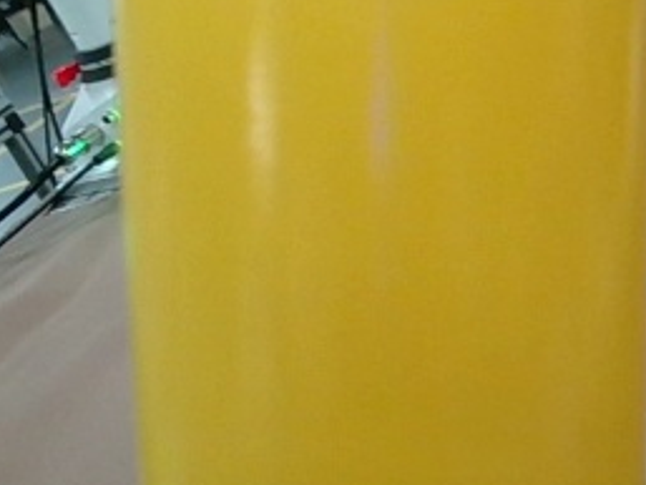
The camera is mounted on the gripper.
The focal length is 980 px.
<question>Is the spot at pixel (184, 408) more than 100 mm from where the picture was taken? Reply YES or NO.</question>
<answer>NO</answer>
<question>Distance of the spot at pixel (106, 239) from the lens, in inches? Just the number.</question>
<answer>40.6</answer>
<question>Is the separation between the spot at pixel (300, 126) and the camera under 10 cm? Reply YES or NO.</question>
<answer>YES</answer>
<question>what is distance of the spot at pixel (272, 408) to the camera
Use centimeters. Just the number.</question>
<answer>7.9</answer>
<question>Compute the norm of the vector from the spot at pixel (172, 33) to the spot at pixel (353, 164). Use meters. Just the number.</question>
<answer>0.018</answer>
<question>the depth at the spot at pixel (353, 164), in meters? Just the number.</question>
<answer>0.075</answer>
